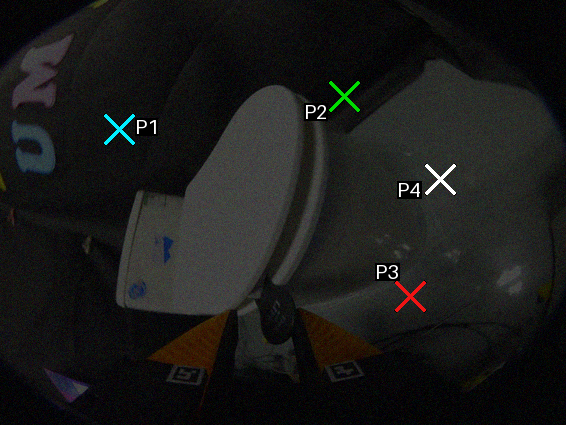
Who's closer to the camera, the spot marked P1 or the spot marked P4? the spot marked P4
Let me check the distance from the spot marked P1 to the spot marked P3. 97.8 centimeters
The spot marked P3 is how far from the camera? 37.0 centimeters
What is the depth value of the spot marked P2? 56.1 centimeters
